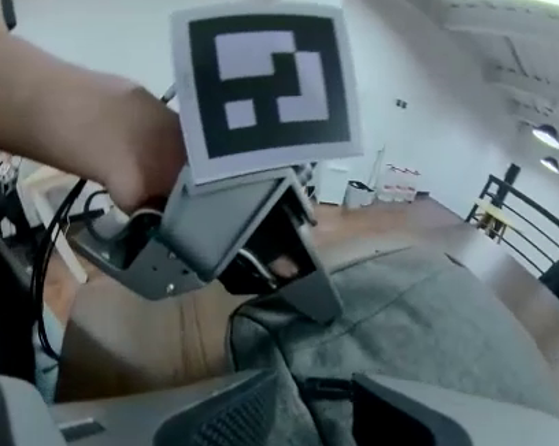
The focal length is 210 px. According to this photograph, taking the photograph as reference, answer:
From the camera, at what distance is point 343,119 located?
0.272 feet

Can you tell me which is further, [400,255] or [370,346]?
[400,255]

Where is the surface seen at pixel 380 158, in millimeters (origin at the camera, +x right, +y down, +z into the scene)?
(1285, -906, 2540)

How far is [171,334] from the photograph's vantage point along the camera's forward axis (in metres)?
0.210

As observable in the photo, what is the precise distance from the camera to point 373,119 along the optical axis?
2.305 meters

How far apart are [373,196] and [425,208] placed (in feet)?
3.631

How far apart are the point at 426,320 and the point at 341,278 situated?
9.2 centimetres

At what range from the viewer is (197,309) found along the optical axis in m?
0.243

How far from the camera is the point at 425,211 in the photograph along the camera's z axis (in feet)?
8.838

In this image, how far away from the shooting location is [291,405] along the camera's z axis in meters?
0.088

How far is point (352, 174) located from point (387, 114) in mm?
894

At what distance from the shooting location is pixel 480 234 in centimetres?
55.1

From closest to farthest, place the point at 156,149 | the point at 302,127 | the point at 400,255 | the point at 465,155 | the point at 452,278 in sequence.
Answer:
the point at 302,127 → the point at 156,149 → the point at 452,278 → the point at 400,255 → the point at 465,155

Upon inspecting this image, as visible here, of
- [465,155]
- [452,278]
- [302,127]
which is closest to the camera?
[302,127]

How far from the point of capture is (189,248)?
3.74 inches

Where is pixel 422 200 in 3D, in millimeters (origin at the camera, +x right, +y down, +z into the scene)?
(2423, -489, 3087)

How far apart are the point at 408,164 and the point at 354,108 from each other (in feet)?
10.804

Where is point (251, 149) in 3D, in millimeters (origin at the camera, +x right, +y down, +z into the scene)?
(-11, -27, 79)

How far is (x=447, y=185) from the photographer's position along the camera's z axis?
3.001 m

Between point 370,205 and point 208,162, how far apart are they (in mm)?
2710

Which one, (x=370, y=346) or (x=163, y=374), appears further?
(x=163, y=374)

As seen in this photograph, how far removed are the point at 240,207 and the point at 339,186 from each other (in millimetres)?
2330
